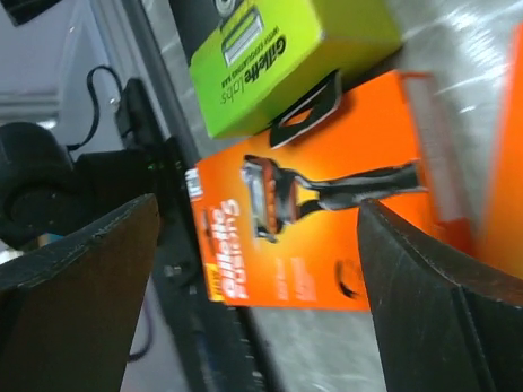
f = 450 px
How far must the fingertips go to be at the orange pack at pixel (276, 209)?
about 102 mm
